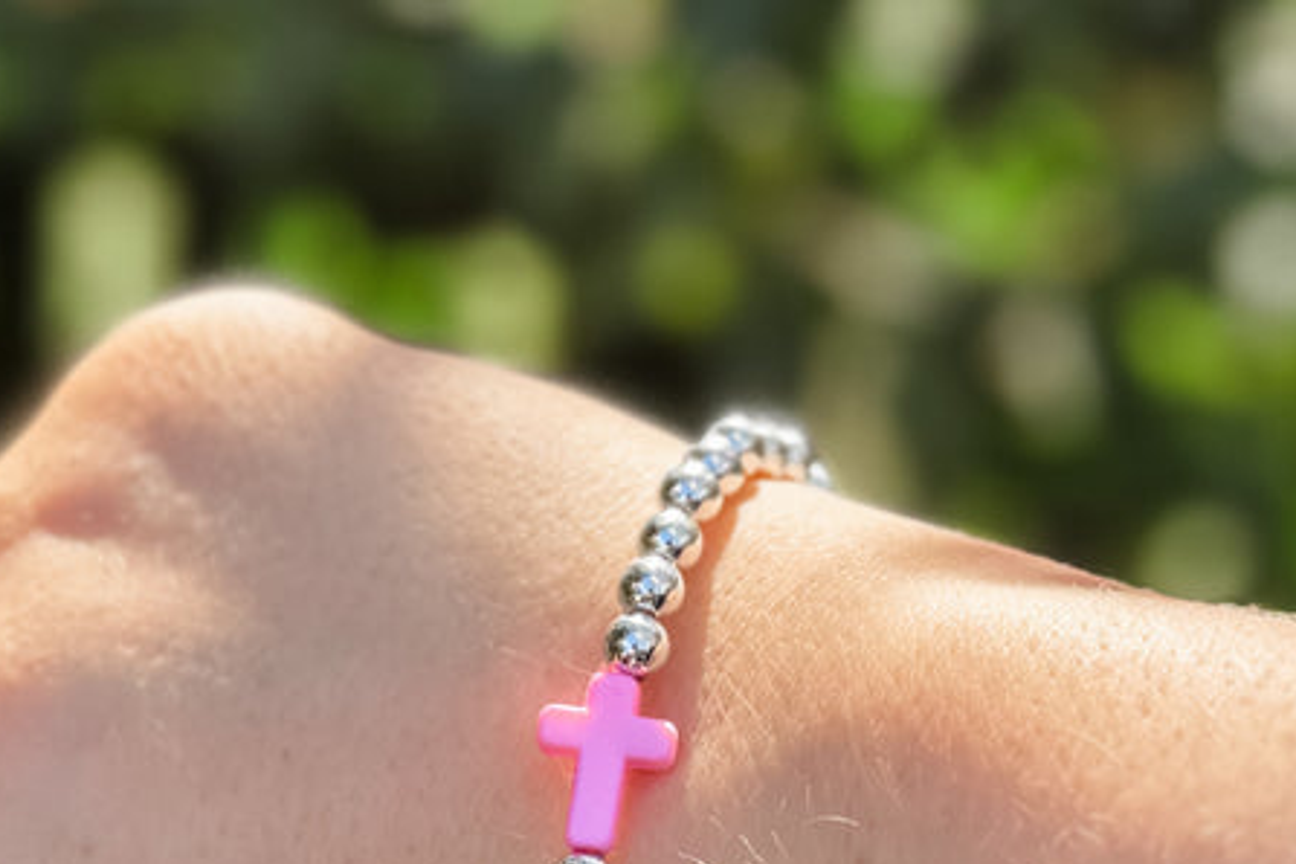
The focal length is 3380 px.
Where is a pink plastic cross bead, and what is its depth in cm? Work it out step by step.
Location: (604, 752)
Edge pixels: (590, 850), (619, 671)
Apparent size = √((619 − 590)² + (850 − 671)²) = 181 px
Physical size ≈ 1.4 cm
Depth = focal length × physical size / apparent size = 3380 × 1.4 / 181 = 26.1 cm
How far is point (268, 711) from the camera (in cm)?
27.6
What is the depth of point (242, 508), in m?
0.29
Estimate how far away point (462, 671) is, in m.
0.27
